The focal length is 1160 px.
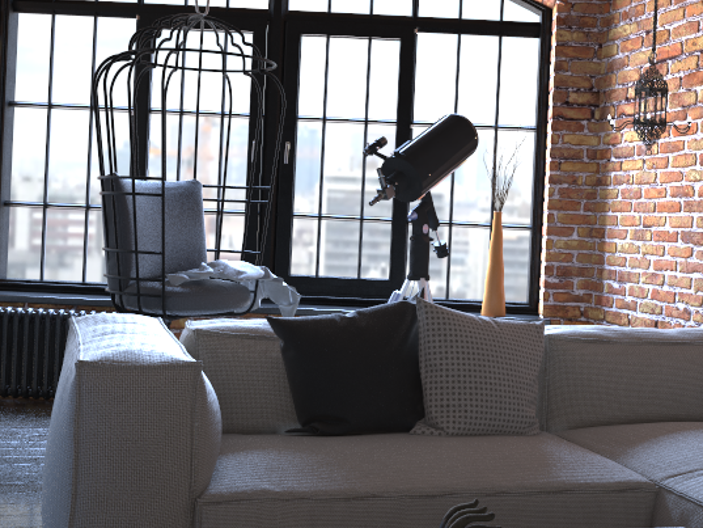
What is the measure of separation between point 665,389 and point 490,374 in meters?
0.68

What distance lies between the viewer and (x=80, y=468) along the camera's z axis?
8.11 feet

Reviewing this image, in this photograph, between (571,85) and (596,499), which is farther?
(571,85)

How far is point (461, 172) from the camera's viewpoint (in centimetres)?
4345

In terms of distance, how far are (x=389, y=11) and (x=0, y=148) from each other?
1514 inches

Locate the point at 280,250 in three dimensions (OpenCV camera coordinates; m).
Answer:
(-0.37, -0.07, 6.16)

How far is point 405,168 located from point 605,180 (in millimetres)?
1285

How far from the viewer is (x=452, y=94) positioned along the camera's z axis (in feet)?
142

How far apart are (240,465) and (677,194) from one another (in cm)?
289

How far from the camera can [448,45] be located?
142 ft

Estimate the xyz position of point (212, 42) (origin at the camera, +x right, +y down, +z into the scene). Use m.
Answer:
(-5.11, -8.20, 43.37)

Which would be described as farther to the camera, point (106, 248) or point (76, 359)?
point (106, 248)

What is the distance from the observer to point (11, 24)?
6.22 meters

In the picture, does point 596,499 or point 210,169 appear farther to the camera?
point 210,169

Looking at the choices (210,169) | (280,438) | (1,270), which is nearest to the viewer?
(280,438)

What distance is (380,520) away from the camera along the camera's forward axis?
2.61 m

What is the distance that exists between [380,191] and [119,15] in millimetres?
2148

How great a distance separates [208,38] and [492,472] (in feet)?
138

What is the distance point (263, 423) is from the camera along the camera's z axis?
128 inches

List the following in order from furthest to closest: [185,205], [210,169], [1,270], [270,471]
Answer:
[210,169], [1,270], [185,205], [270,471]

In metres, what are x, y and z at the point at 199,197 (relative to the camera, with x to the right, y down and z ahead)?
(-0.62, -0.27, 4.80)

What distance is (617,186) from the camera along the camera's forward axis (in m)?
5.55

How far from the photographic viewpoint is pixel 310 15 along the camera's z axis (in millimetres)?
6128
